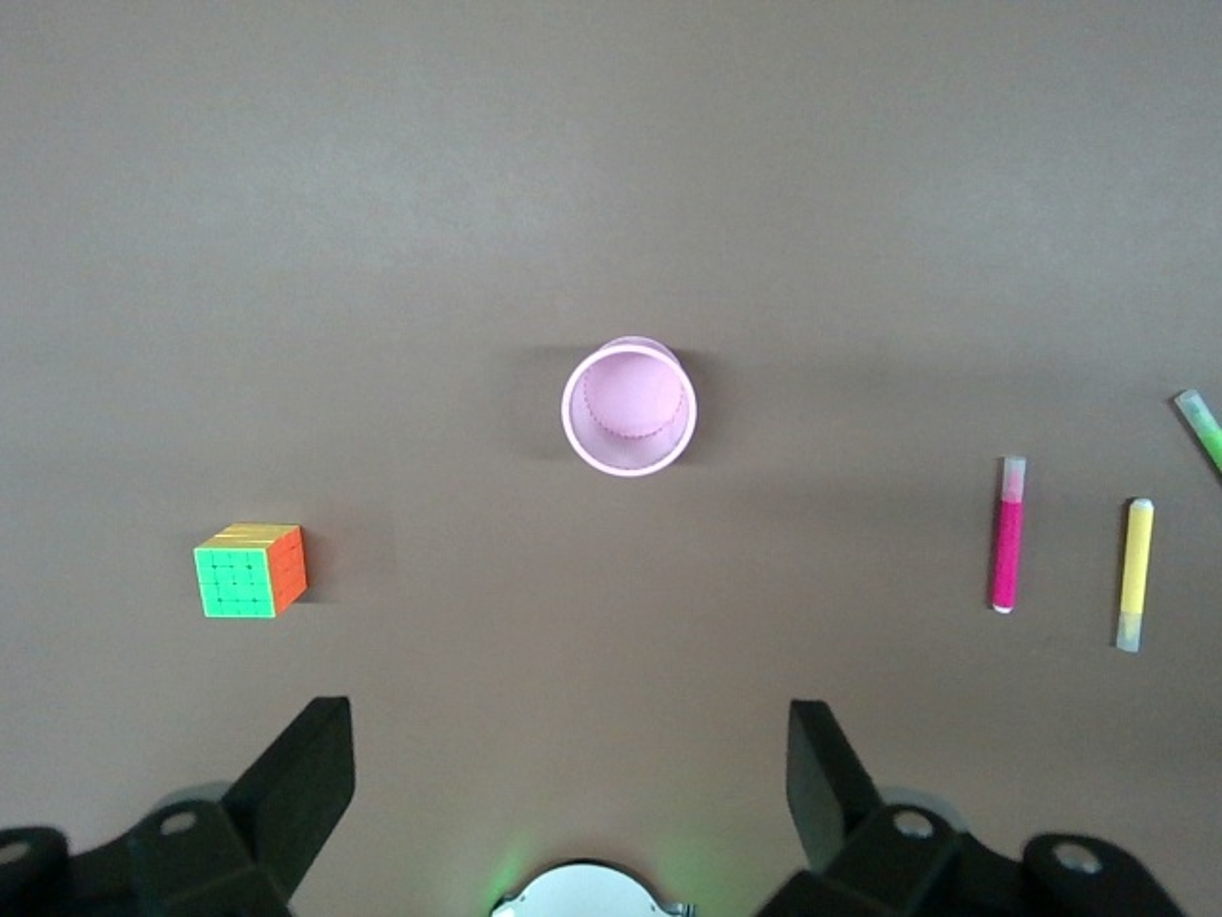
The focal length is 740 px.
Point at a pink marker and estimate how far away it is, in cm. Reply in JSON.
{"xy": [1016, 467], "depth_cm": 58.7}
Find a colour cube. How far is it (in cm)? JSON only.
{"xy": [252, 564], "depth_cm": 57.8}
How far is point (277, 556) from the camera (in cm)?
59.2
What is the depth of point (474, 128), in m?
0.545
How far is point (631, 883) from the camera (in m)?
0.693
